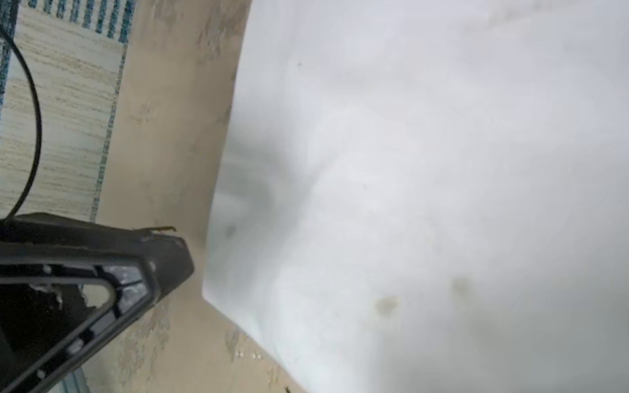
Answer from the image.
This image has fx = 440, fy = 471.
camera range gap the point at (7, 27) over the point at (387, 252):
0.420 metres
measured depth of the point at (109, 187):
0.530 metres
the point at (434, 149) distance from viewpoint:
0.119 metres
farther from lens, the point at (270, 62) or the point at (552, 51):
The point at (270, 62)
the point at (608, 200) distance from lens:
0.085 metres
